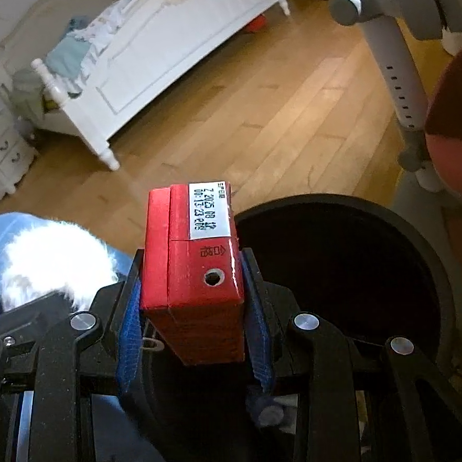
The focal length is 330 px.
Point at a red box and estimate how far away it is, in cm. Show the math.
Pixel: (192, 280)
Edges: (142, 277), (240, 271)
Size in the image = √((240 - 142)² + (277 - 271)²) = 98 px
Real size ≈ 3.1 cm
Distance = focal length × real size / size in the image = 330 × 3.1 / 98 = 10.4 cm
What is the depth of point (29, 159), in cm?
270.1
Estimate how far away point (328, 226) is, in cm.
30.9
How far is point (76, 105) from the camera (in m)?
1.497
